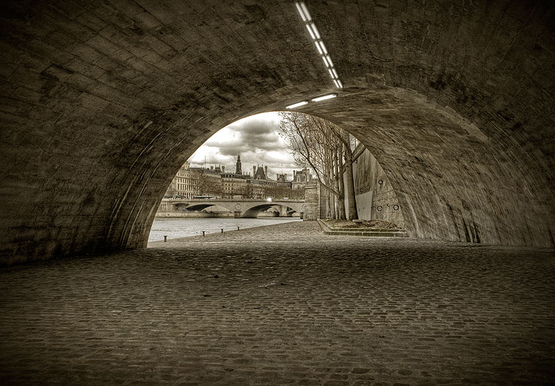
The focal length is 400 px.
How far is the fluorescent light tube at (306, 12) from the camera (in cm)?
634.4
